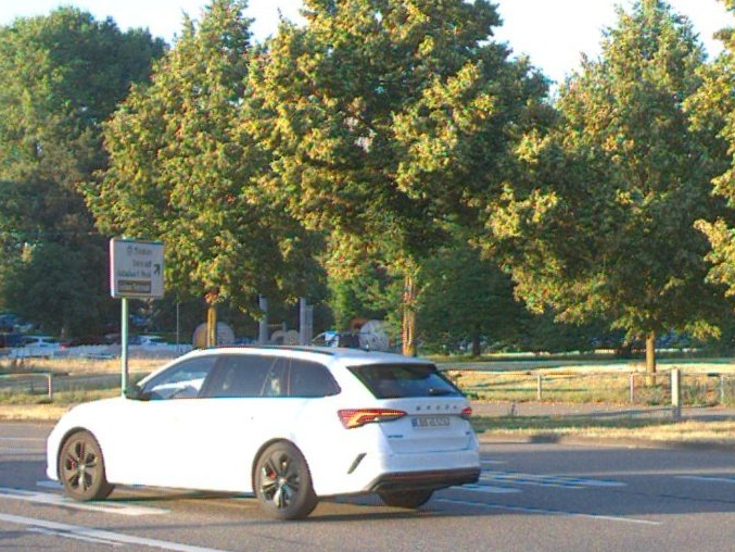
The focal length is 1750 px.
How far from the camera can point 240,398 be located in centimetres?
1579

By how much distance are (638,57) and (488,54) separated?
6916 mm

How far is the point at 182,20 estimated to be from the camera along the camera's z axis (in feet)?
150

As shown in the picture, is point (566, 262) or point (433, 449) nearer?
point (433, 449)

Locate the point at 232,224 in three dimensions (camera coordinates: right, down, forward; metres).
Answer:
(-3.41, -1.27, 45.62)

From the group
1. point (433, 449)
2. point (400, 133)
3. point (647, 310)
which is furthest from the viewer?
point (647, 310)

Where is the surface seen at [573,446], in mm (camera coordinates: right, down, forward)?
(3138, 2472, 26512)

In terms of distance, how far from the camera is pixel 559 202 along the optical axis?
32.2m

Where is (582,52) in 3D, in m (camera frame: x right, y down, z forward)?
(4.94, -4.91, 40.21)

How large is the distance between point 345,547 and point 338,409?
2014 mm

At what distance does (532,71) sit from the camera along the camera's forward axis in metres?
33.4

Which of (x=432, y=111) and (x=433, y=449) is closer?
(x=433, y=449)

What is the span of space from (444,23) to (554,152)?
317 cm

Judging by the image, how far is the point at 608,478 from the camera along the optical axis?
20126 mm

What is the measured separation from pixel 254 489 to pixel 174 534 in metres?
1.46

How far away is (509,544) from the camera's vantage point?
1324 centimetres

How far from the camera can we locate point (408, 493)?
14702 millimetres

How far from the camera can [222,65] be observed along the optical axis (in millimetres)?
44866

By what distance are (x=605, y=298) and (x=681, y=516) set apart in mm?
23635

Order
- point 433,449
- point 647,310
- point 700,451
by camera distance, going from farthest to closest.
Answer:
point 647,310 > point 700,451 > point 433,449

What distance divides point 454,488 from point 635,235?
25581mm

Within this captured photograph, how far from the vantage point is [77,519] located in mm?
15348

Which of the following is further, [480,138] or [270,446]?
[480,138]
